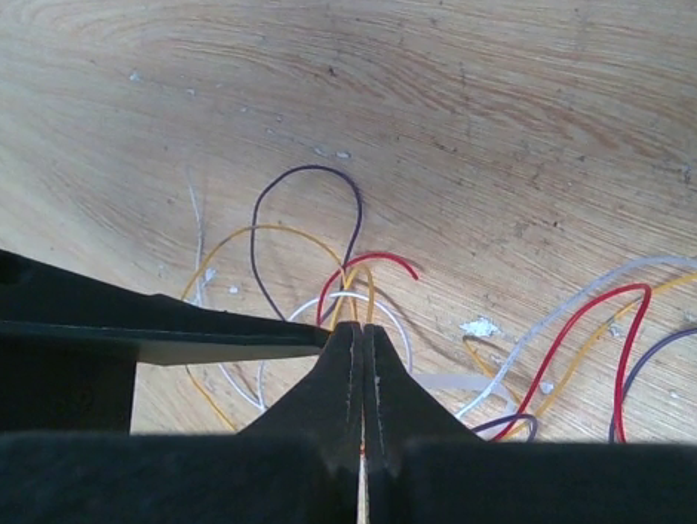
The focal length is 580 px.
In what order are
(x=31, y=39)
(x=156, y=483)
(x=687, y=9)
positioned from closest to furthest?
(x=156, y=483) → (x=687, y=9) → (x=31, y=39)

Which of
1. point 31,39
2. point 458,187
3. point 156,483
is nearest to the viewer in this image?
point 156,483

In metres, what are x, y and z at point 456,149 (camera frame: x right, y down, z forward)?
(0.045, -0.047, 0.241)

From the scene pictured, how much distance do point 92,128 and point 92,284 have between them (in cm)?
33.7

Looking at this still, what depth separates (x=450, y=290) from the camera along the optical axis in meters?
0.246

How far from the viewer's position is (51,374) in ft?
0.568

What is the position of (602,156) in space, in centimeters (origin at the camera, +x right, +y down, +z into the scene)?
(9.0, -3.7, 20.1)

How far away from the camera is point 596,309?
20.6cm

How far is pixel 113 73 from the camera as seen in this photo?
42.0cm

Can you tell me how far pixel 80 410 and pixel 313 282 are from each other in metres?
0.140

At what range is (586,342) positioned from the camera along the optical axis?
0.209 meters

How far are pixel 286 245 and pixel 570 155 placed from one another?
0.155 metres

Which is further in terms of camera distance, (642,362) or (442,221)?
(442,221)

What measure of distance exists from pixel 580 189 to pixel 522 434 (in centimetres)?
9.8

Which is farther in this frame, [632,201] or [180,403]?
[180,403]

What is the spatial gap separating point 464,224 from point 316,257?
0.087 metres

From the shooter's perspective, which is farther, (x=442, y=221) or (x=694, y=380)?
(x=442, y=221)

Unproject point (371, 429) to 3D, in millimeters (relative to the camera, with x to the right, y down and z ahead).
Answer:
(3, 24, 82)

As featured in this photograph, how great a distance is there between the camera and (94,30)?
0.436 meters

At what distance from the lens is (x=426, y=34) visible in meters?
0.247

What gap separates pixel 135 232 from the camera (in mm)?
412

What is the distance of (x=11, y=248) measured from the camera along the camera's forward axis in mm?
562

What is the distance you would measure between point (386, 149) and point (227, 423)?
7.69 inches
